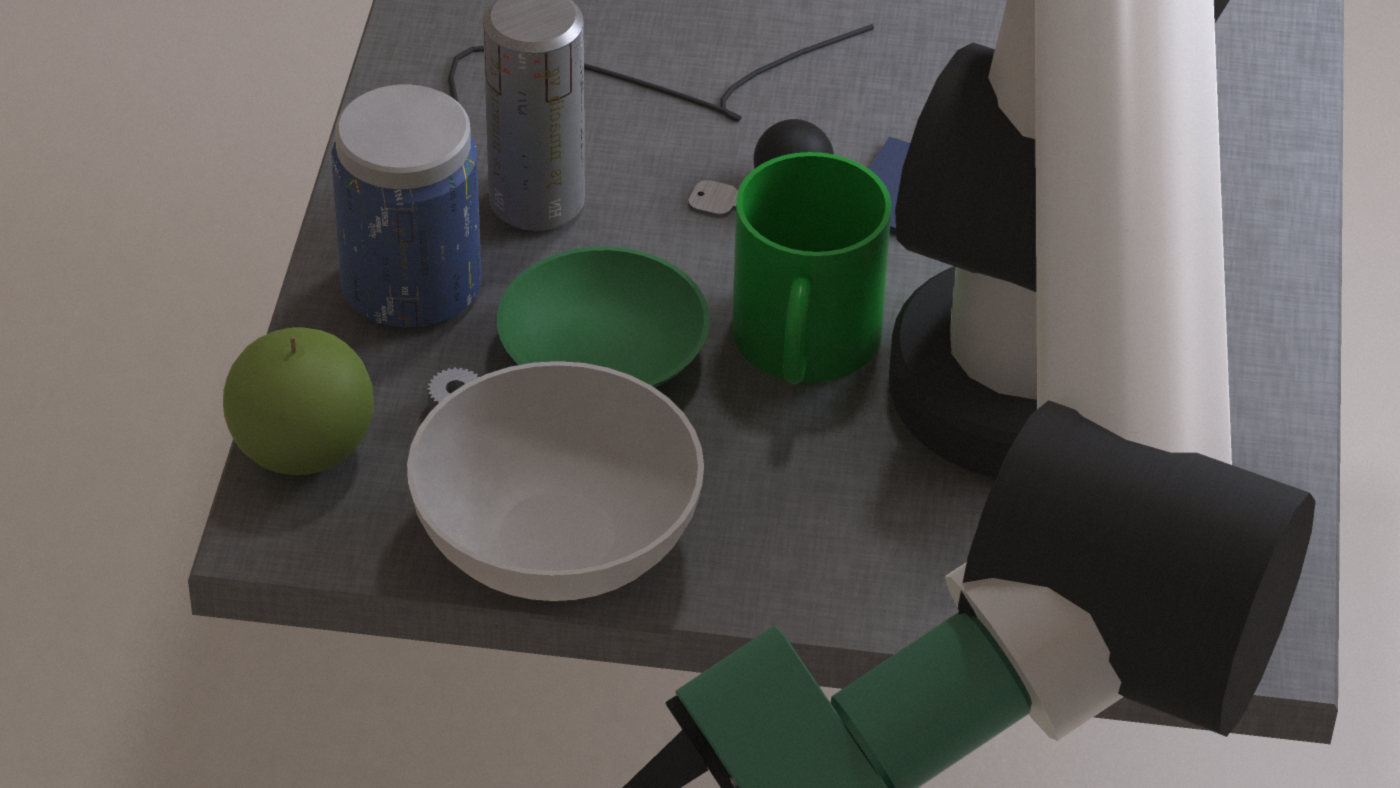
Checking: how far is the can at pixel (535, 111) from my camera right now? Answer in m. Digits only.
1.88
Using depth, how far is the bowl at pixel (555, 478) from the mug at pixel (805, 291)? Answer in m. Digits only.
0.16
At what distance from the camera does point (531, 269) appear? Answer in m. Digits only.
1.89
Give the depth of the bowl at pixel (555, 478) relative to the camera. Answer in m. Digits only.
1.81
Camera-to-point (1138, 479) range? Answer in m. Digits only.
1.47
